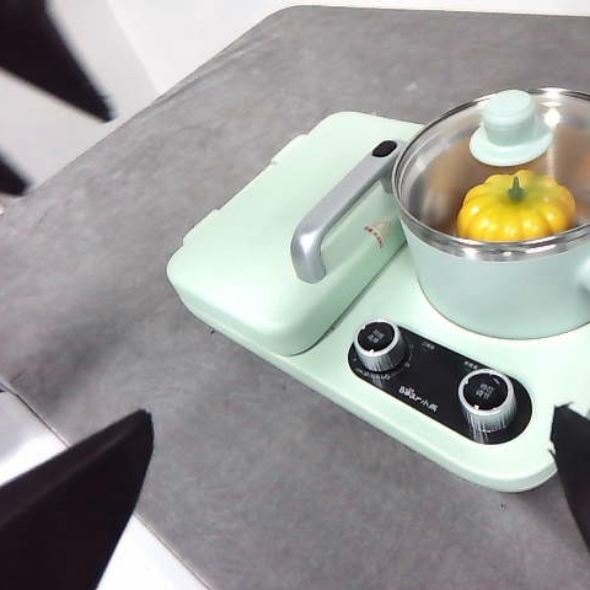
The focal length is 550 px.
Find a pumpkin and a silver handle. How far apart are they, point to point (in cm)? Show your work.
Pumpkin: pixel (523, 205), depth ≈ 36.9 cm
Silver handle: pixel (373, 169), depth ≈ 42.5 cm
Difference in the image plane ≈ 10.4 cm
Depth difference = 42.5 - 36.9 = 5.6 cm
Straight-line distance = √(difference in the image plane² + depth difference²) = √(10.4² + 5.6²) = 11.8 cm
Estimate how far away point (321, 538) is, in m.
0.380
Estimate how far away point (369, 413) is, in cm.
37.4
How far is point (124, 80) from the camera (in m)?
1.465
